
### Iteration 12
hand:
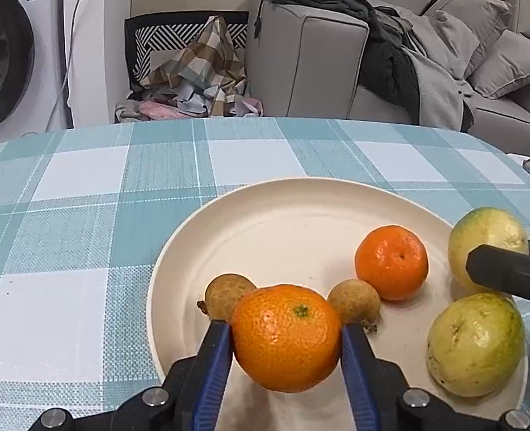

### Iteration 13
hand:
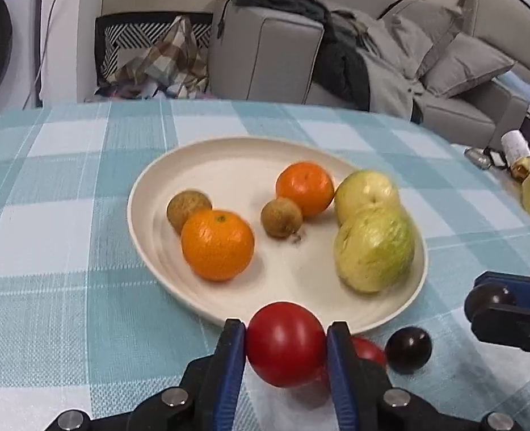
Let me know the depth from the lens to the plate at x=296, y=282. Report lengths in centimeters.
About 20.5 cm.

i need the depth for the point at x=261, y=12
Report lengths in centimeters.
About 84.1 cm.

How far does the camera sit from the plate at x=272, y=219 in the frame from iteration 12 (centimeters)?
About 22.1 cm.

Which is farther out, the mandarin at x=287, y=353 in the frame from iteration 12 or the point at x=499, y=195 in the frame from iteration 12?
The point at x=499, y=195 in the frame from iteration 12.

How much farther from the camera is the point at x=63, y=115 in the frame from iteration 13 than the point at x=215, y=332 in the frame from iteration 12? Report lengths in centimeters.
23.3 cm.

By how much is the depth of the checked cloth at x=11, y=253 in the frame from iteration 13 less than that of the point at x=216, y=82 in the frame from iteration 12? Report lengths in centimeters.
114.4 cm.

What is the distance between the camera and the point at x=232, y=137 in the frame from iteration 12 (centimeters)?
About 32.9 cm.

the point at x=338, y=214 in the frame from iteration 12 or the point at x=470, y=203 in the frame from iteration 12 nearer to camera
The point at x=338, y=214 in the frame from iteration 12.

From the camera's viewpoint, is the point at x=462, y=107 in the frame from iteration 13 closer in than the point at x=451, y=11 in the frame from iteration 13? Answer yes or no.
No.

